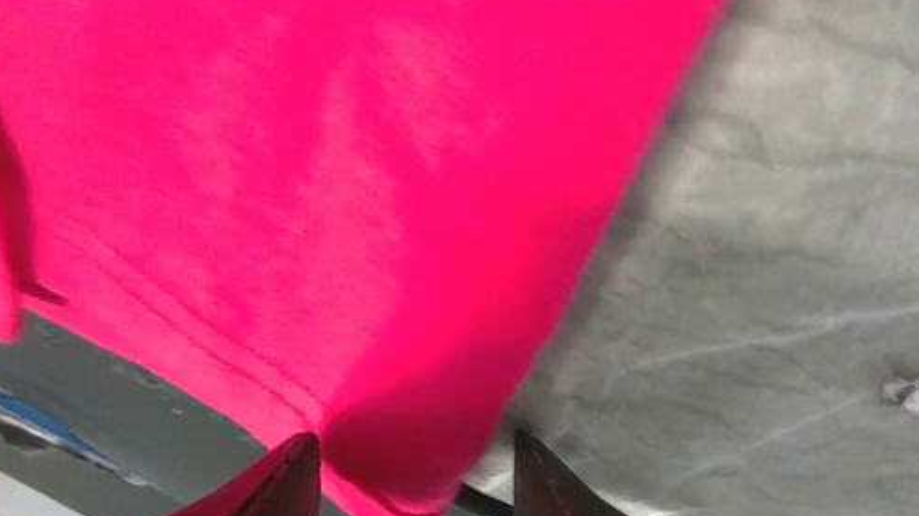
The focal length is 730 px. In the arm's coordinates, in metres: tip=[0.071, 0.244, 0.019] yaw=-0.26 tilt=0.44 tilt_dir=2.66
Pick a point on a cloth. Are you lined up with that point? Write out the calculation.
Cloth: pixel (307, 164)
Where the gripper would land: (414, 450)
Error right in the image ≈ -0.018 m
Error up in the image ≈ 0.059 m
Image right, in the arm's axes = (cos(yaw), sin(yaw)) = (cos(-0.26), sin(-0.26)) = (0.966, -0.257)
Image up, in the arm's axes = (-sin(yaw), cos(yaw)) = (0.257, 0.966)
Move = error right · image right + error up · image up = -0.018 · (0.966, -0.257) + 0.059 · (0.257, 0.966) = (-0.002, 0.062) m
New position = tip + move = (0.071, 0.244) + (-0.002, 0.062) = (0.069, 0.306) m
Distance to move = √((-0.002)² + 0.062²) = 0.062 m
Lined up (within 0.02 m)? 0.062 ≥ 0.02, so no
